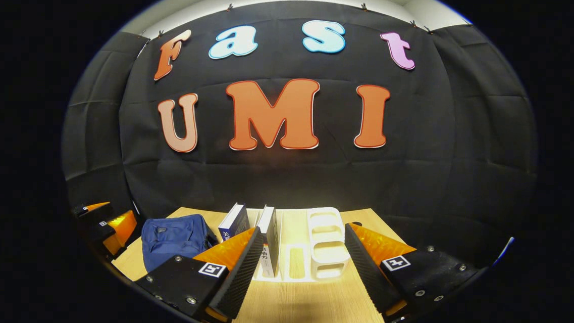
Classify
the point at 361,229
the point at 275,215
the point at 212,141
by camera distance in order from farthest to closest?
the point at 212,141, the point at 275,215, the point at 361,229

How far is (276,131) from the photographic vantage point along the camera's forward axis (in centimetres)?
61.9

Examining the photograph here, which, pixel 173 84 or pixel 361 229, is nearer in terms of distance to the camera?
pixel 361 229

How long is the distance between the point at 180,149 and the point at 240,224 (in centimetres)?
52.5

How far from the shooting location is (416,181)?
66.3 centimetres

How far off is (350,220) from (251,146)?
0.602 m

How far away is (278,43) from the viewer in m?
0.500

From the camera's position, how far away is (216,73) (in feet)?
1.779

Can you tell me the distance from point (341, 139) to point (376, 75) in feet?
1.199

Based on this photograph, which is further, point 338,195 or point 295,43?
point 338,195

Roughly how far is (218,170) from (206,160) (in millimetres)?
76

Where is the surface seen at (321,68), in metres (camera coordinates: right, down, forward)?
(0.130, -0.410, 0.528)

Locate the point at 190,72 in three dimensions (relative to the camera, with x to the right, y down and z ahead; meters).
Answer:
(-0.446, -0.451, 0.533)

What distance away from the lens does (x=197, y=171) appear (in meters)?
0.703

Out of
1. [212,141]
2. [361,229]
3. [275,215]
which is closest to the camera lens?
[361,229]

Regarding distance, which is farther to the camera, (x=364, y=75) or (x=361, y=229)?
(x=364, y=75)

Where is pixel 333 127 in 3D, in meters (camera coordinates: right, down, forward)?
(0.184, -0.154, 0.611)

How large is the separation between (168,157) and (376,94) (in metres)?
1.024

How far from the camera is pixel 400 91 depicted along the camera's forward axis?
0.538m

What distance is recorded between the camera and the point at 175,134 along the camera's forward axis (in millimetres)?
634

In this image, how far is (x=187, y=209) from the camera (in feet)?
2.582

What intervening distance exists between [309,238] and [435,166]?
0.802 metres

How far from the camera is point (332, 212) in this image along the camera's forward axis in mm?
491
